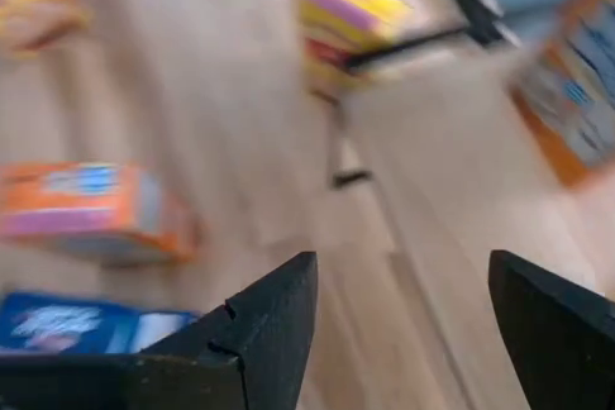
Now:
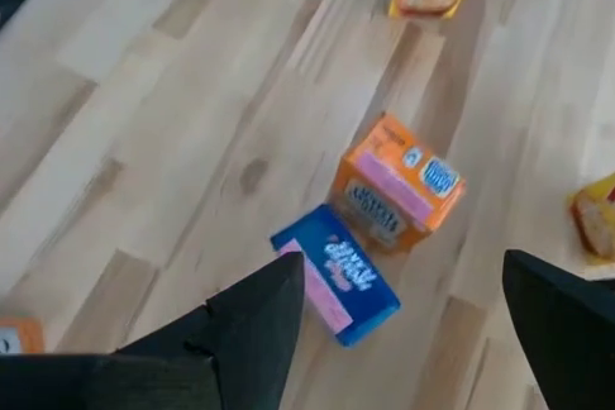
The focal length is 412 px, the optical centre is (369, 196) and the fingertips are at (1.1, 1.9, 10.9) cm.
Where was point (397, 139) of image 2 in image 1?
[19, 180]
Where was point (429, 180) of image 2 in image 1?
[83, 188]
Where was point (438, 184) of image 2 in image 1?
[96, 184]
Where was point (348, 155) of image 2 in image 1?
out of view
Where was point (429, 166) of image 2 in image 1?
[76, 176]
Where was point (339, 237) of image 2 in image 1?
[32, 309]
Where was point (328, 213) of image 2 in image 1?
[12, 294]
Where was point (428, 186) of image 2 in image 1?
[85, 194]
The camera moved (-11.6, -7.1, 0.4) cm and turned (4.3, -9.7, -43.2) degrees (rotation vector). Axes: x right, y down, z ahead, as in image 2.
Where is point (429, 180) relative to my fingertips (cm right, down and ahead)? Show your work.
Same point in image 1: (83, 188)
Lens distortion: small
With the camera's turn undone = (83, 188) rotated by (-4.3, 9.7, 43.2) degrees = (236, 64)
Disparity in x = 236 - 429 = -193 px
Pixels from centre = 236 - 369 = -133 px
Depth = (focal length · move right - pixels from centre · move ahead) / disparity = (412 · (-11.6) - (-133) · 0.4) / (-193) = (-4779.2 - (-53.2)) / (-193) = -4726 / (-193) = 24.5 cm
Right of the camera = (x - centre x) · depth / focal length = (429 - 369) · 24.5 / 412 = 3.6 cm
Down from the camera = (y - centre y) · depth / focal length = (180 - 196) · 24.5 / 412 = -1.0 cm
Offset = (right, down, depth) - fingertips = (3.6, -1.0, 24.5) - (1.1, 1.9, 10.9) = (2.5, -2.9, 13.6) cm
Is that point where the fingertips would close? no
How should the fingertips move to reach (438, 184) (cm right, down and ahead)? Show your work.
Same point in image 1: (96, 184)
Lens distortion: small
With the camera's turn undone = (96, 184) rotated by (-4.3, 9.7, 43.2) degrees = (246, 69)
Disparity in x = 246 - 438 = -192 px
Pixels from centre = 246 - 369 = -123 px
Depth = (focal length · move right - pixels from centre · move ahead) / disparity = (412 · (-11.6) - (-123) · 0.4) / (-192) = (-4779.2 - (-49.2)) / (-192) = -4730 / (-192) = 24.6 cm
Right of the camera = (x - centre x) · depth / focal length = (438 - 369) · 24.6 / 412 = 4.1 cm
Down from the camera = (y - centre y) · depth / focal length = (184 - 196) · 24.6 / 412 = -0.7 cm
Offset = (right, down, depth) - fingertips = (4.1, -0.7, 24.6) - (1.1, 1.9, 10.9) = (3.0, -2.6, 13.7) cm
Is that point where the fingertips would close? no
